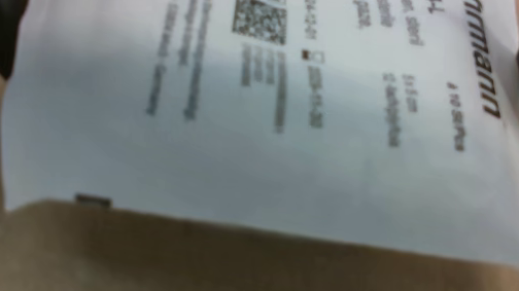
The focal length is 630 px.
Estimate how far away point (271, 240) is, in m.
0.11
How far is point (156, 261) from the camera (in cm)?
10.4
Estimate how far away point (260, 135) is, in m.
0.08
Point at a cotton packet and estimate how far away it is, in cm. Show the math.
Position in the image: (288, 75)
Opposite edges: (20, 31), (518, 112)
Apparent span = √((518 - 20)² + (112 - 31)²) = 505 px
Real span ≈ 7.4 cm
Distance = focal length × real span / apparent span = 630 × 7.4 / 505 = 9.2 cm
